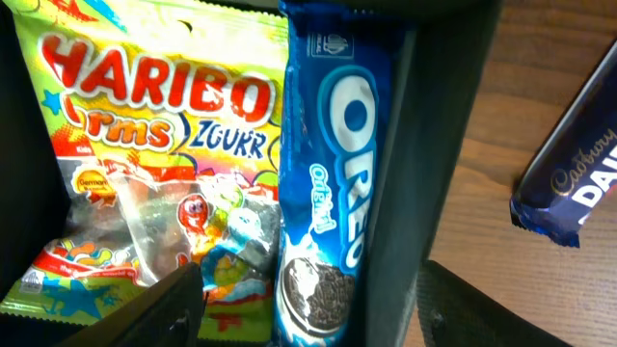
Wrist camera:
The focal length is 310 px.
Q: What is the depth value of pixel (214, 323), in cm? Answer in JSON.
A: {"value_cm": 18.0}
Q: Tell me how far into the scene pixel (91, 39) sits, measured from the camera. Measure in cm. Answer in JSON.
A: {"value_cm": 13.6}
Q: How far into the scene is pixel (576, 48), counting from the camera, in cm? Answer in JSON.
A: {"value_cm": 14.0}
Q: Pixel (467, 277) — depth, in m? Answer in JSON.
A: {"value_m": 0.189}
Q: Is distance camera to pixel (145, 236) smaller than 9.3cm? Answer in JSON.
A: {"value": false}
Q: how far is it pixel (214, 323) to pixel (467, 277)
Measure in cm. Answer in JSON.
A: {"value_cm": 15.3}
